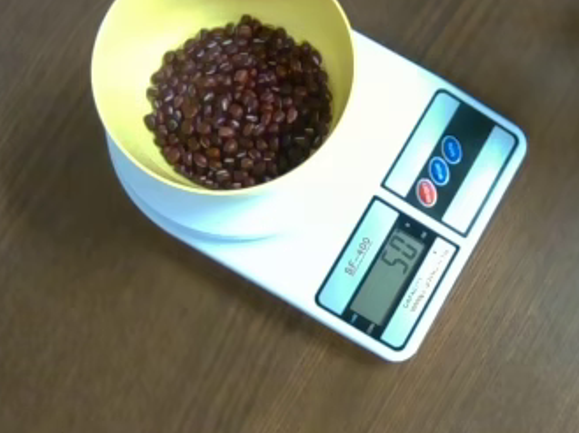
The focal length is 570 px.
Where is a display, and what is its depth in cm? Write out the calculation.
Position in the image: (373, 301)
Edge pixels: (365, 318), (410, 236)
Apparent size = sqrt((410 - 365)^2 + (318 - 236)^2) = 94 px
Actual size: about 5.1 cm
Distance = focal length * actual size / apparent size = 570 * 5.1 / 94 = 30.9 cm
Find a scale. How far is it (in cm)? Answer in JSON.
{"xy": [354, 249], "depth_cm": 31.0}
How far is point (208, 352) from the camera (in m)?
0.32
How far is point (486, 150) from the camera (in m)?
0.33
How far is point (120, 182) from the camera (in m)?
0.31
